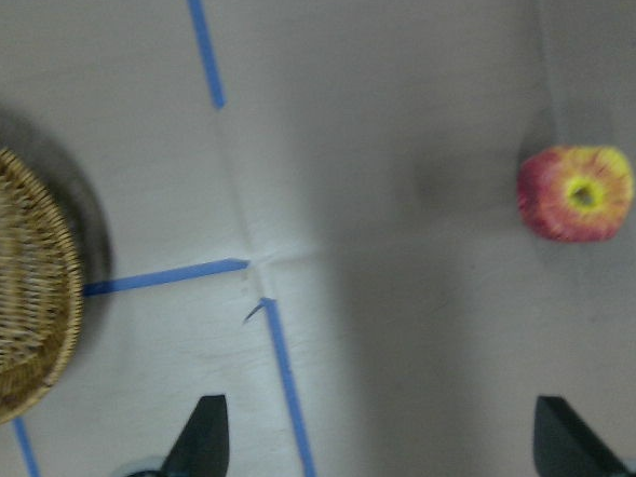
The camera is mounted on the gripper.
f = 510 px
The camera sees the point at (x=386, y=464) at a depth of 16.2in.
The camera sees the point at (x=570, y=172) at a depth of 11.9in.
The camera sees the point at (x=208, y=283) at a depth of 15.7in.
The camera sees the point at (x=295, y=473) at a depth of 16.5in.
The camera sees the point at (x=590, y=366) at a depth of 15.1in.
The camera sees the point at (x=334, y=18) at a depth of 14.1in.
